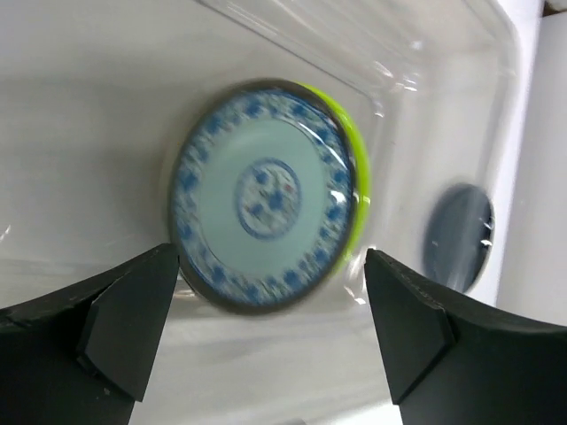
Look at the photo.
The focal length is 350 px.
### What's the z-distance of the dark round plate near (459,237) from the camera? In metres, please. Just the number.
0.448

### What's the z-distance of the blue plate near (267,199) from the camera? In metres, please. Just the number.
0.234

### What's the z-distance of the point at (24,344) from the camera? In metres, please. Just the number.
0.063

### What's the z-distance of the point at (326,39) from the camera? In metres, please. Just the number.
0.282

### What's the z-distance of the point at (469,103) from the camera? In metres, please. Just the number.
0.432

### What's the z-distance of the point at (33,361) from the camera? In metres, please. Just the number.
0.065

### What distance separates the point at (496,303) from the camera? In metres, please. Just the number.
0.626

